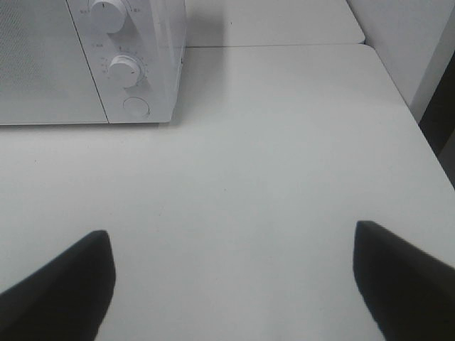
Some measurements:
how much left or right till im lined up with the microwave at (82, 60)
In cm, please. Left 17.6 cm
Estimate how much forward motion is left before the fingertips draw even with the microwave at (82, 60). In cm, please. 37.1 cm
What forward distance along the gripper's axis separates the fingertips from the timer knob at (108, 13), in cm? 32.8 cm
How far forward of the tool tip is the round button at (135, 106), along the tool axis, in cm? 39.6 cm
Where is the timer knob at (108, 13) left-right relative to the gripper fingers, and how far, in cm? Left 12.5 cm
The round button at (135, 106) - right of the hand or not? No
